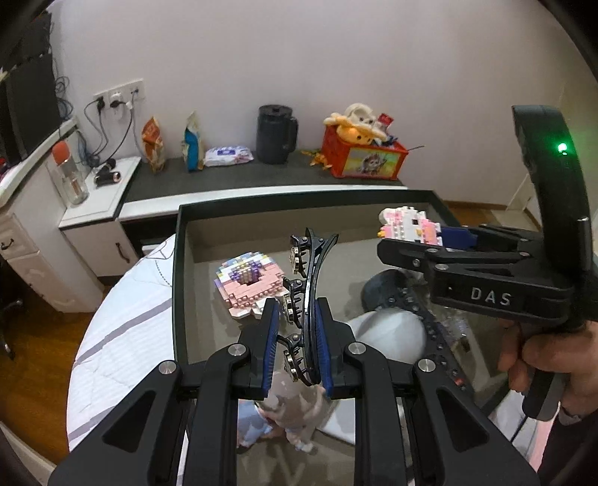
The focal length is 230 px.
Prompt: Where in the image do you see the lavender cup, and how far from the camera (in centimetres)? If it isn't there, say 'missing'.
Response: missing

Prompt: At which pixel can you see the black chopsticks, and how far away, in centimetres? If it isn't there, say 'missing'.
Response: missing

Prompt: What's the distance from my viewpoint to point <162, 285>?
Response: Approximately 18.7 cm

Prompt: How far from the camera would you say the dark-rimmed box located at <176, 284> is? If it isn't there, say 'missing'.
Response: Approximately 13.3 cm

